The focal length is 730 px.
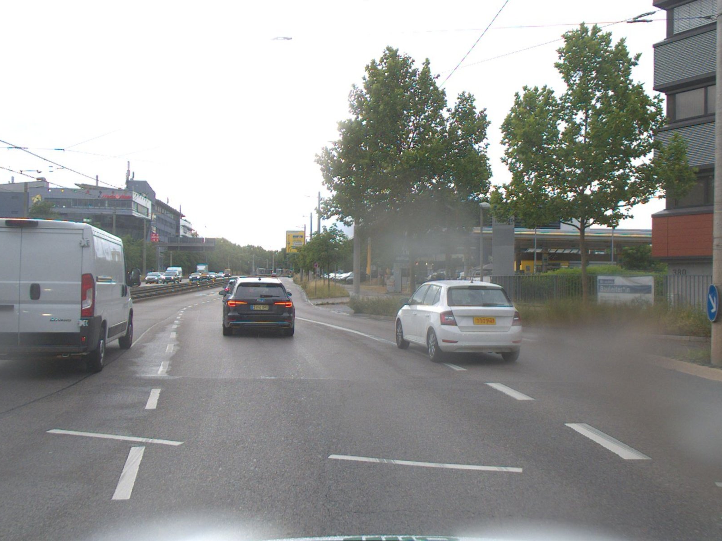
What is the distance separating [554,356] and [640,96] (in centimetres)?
1095

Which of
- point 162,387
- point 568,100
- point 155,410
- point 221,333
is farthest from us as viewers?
point 568,100

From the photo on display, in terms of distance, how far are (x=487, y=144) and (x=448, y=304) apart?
58.2 ft

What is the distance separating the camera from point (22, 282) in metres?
10.0

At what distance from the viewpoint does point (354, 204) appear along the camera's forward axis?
32.4m

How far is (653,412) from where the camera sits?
8.40m

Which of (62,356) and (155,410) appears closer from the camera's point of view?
(155,410)

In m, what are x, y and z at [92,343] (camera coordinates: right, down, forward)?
(-3.79, 0.98, 10.31)

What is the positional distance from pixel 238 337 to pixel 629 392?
389 inches

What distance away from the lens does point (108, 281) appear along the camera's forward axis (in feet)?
38.7

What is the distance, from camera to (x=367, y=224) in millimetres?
33015

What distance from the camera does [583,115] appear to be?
22.2 meters

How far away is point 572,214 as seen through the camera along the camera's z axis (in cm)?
2198

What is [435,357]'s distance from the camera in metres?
14.2

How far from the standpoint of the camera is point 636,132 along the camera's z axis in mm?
20923

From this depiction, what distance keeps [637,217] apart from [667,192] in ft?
3.68

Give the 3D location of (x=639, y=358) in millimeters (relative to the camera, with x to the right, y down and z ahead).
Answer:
(5316, 1606, 13893)

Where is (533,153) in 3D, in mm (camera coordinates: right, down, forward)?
(5065, -3262, 21380)

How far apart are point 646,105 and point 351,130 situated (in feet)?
42.9

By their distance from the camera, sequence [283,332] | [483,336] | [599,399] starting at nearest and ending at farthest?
[599,399] < [483,336] < [283,332]

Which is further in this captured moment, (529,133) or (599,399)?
(529,133)

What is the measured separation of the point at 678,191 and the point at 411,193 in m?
11.1

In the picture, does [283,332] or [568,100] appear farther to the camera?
[568,100]
